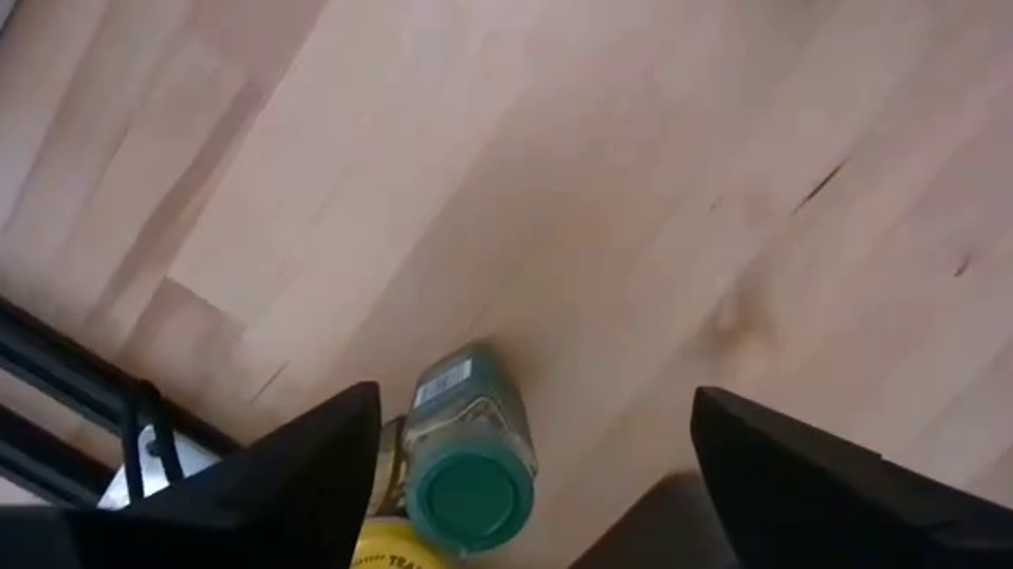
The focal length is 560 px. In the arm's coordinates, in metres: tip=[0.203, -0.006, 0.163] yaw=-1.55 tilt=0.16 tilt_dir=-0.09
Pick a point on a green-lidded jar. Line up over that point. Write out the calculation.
Green-lidded jar: at (472, 490)
Going straight down, the gripper lands at: (488, 286)
Gap right in the picture ≈ -0.009 m
Gap up in the picture ≈ -0.056 m
Picture right, in the arm's axes = (cos(yaw), sin(yaw)) = (cos(-1.55), sin(-1.55)) = (0.021, -1.000)
Picture up, in the arm's axes = (-sin(yaw), cos(yaw)) = (1.000, 0.021)
Move = gap right × picture right + gap up × picture up = -0.009 × (0.021, -1.000) + (-0.056) × (1.000, 0.021) = (-0.056, 0.008) m
New position = tip + move = (0.203, -0.006) + (-0.056, 0.008) = (0.147, 0.002) m
Distance to move = √((-0.056)² + 0.008²) = 0.057 m
Lined up already (within 0.02 m)? 0.057 ≥ 0.02, so no
